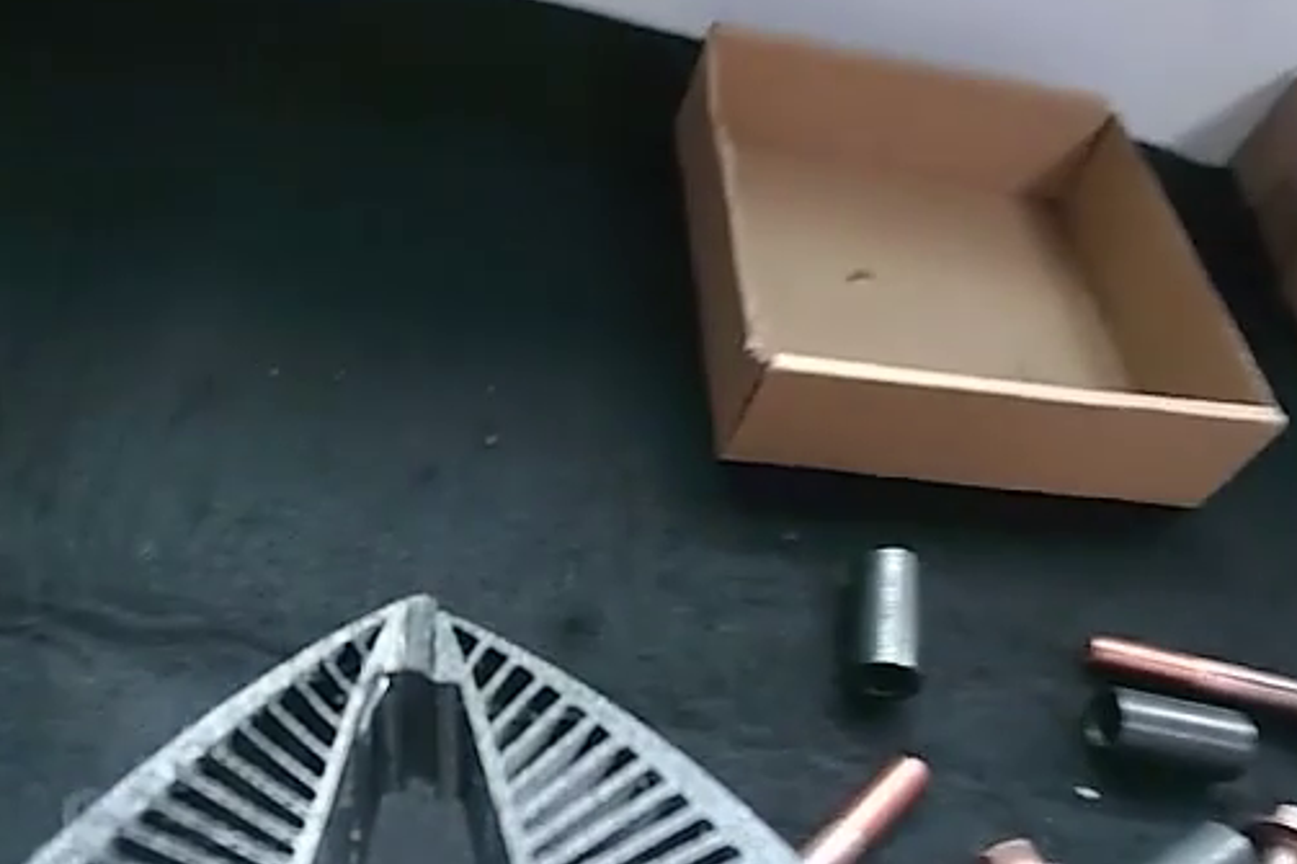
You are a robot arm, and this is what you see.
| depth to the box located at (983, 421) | 0.304 metres. |
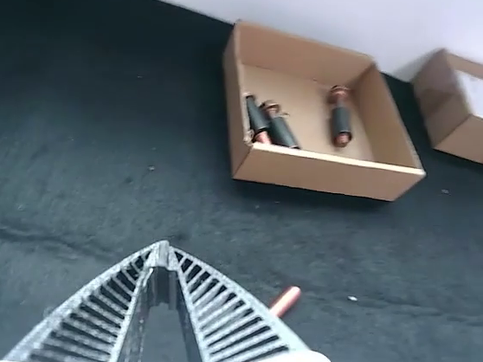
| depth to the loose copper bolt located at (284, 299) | 0.237 metres. |
